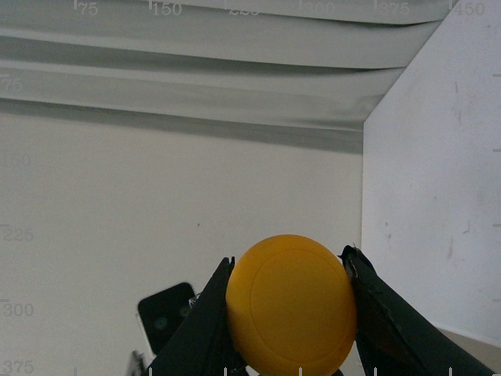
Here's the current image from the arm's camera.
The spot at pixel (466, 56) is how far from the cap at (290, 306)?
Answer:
distance from the cap at (290, 306) to the spot at pixel (466, 56) is roughly 20.4in
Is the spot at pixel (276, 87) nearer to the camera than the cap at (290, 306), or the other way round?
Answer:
Measured from the camera, the closer of the cap at (290, 306) and the spot at pixel (276, 87) is the cap at (290, 306).
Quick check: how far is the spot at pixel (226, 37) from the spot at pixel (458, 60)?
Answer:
The real-world distance between the spot at pixel (226, 37) and the spot at pixel (458, 60) is approximately 14.2in.
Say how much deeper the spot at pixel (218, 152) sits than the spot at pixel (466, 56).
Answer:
Compared with the spot at pixel (466, 56), the spot at pixel (218, 152) is farther from the lens by 15.3in.
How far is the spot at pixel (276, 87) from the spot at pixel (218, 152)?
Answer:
From the spot at pixel (276, 87) to the spot at pixel (218, 152) it is 9.6in.
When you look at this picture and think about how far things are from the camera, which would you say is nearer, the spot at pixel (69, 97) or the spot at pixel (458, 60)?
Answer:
Looking at the spot at pixel (69, 97) and the spot at pixel (458, 60), the camera sits closer to the spot at pixel (458, 60).
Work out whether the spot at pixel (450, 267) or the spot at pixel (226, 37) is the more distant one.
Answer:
Of the spot at pixel (450, 267) and the spot at pixel (226, 37), the camera is farther from the spot at pixel (226, 37).
